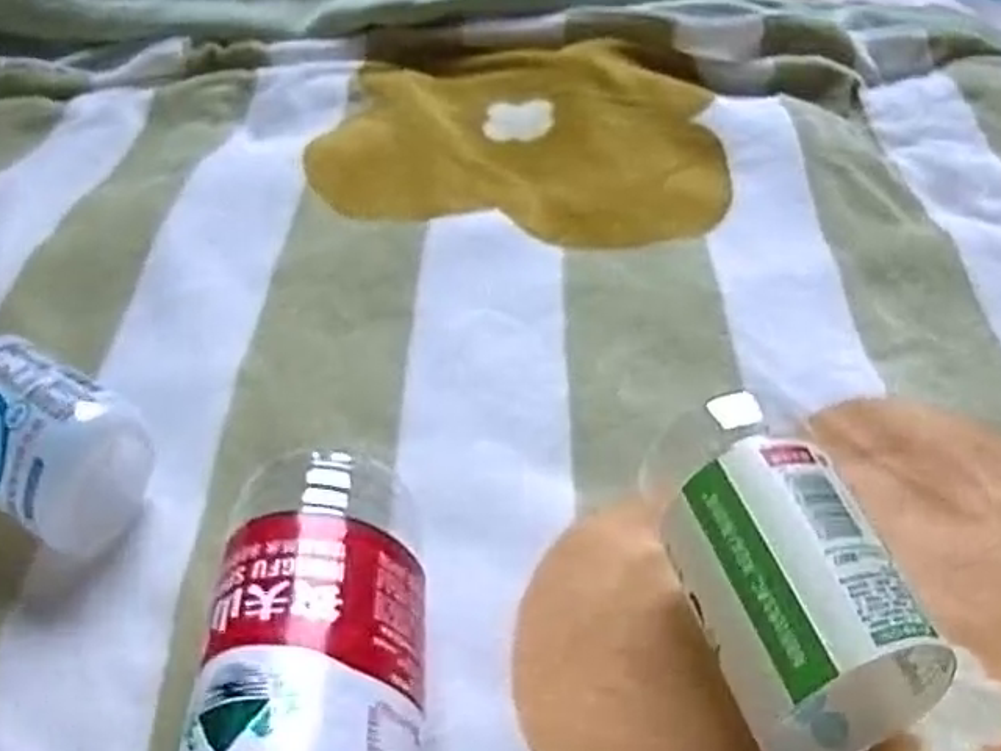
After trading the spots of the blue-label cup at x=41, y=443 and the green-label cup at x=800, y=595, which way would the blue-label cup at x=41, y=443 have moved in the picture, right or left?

right

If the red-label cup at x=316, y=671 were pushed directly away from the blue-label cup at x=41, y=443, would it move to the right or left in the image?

right

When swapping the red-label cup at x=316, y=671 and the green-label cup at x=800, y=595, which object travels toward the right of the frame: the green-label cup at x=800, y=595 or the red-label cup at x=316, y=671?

the red-label cup

